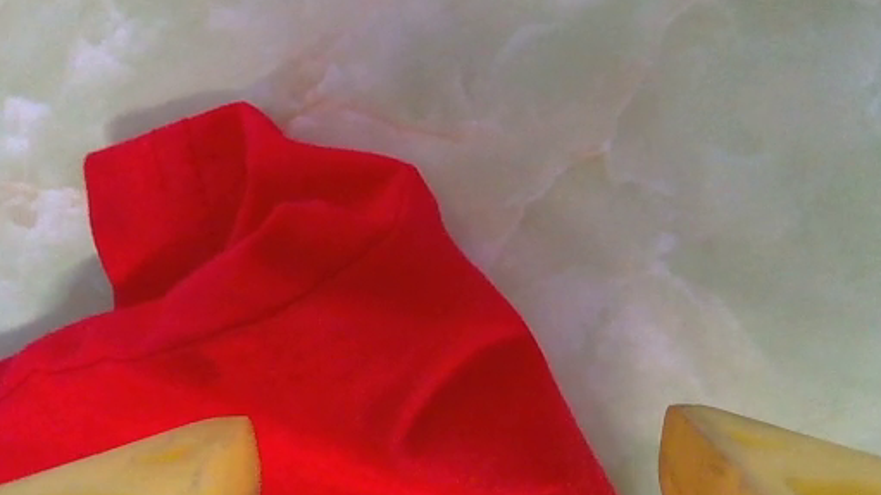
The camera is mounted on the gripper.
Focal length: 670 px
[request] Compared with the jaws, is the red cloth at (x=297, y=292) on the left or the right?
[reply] Left
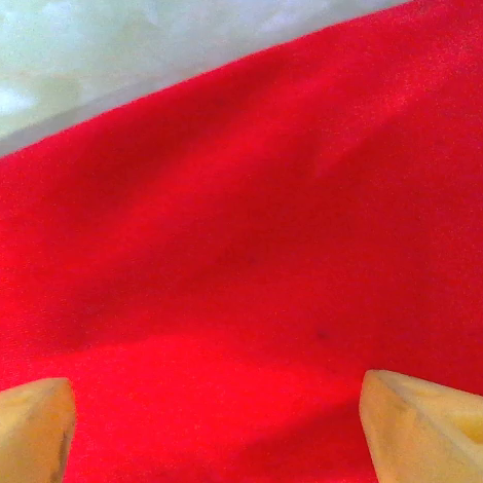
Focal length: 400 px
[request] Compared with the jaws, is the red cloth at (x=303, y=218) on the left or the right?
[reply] Right
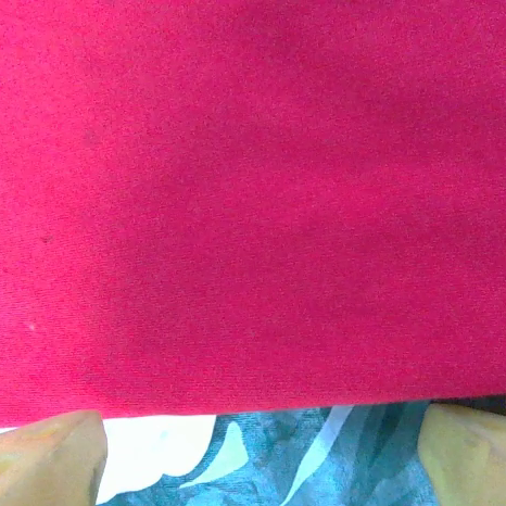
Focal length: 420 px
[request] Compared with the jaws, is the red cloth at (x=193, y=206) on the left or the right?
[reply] Left
